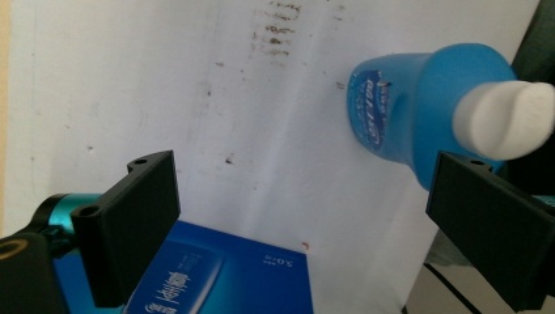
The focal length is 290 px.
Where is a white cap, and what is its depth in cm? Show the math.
Location: (503, 118)
Opposite edges: (503, 83), (503, 158)
Size in pixels = 158 - 83 = 75 px
Physical size: about 3.1 cm
Distance from the camera = focal length * physical size / size in pixels = 290 * 3.1 / 75 = 12.0 cm
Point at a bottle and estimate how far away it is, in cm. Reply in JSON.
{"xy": [444, 101], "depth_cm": 13.5}
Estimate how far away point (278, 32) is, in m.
0.283
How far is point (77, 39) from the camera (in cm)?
28.7
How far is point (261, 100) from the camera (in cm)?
29.9
